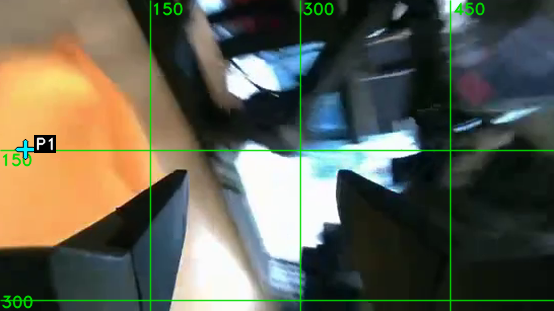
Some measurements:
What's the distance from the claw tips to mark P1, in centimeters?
22.0
